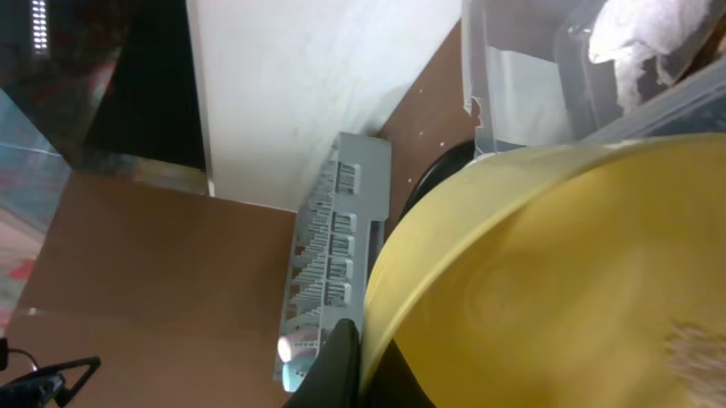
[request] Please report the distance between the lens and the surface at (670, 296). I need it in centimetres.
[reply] 12.9 cm.
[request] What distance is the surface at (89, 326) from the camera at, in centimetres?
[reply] 97.8 cm.
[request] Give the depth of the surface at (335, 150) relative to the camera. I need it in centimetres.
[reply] 73.3 cm.
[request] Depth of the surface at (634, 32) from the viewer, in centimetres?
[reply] 22.3 cm.
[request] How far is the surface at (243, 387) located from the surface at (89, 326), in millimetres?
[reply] 447 mm.
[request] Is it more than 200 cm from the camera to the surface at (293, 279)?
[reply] Nope.
